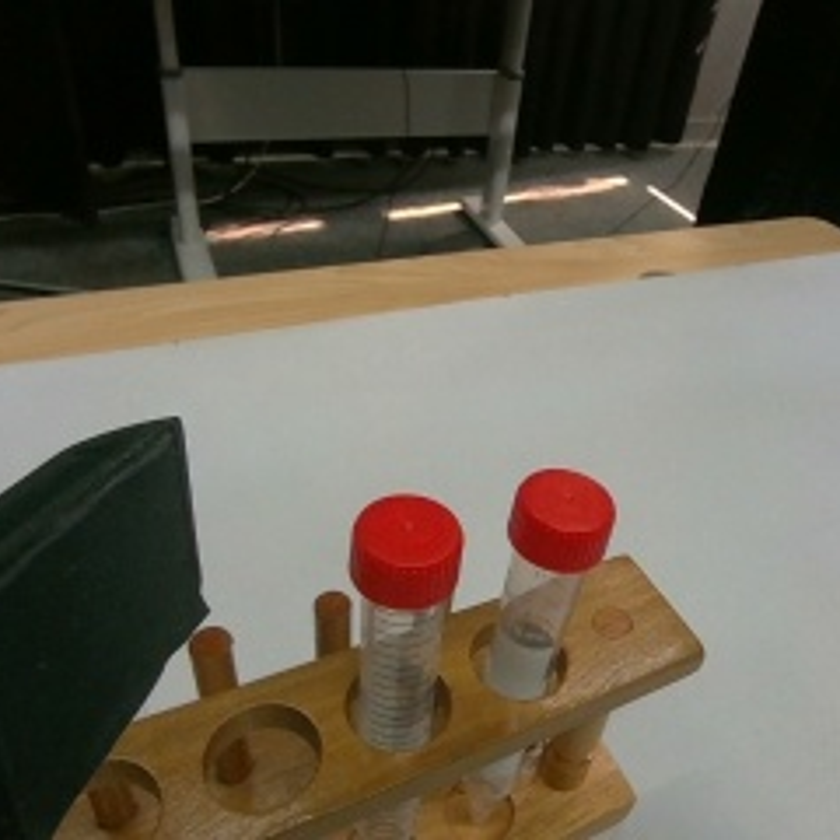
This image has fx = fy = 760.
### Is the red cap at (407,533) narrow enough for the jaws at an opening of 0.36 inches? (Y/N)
N

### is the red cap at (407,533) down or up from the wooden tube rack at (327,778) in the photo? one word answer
up

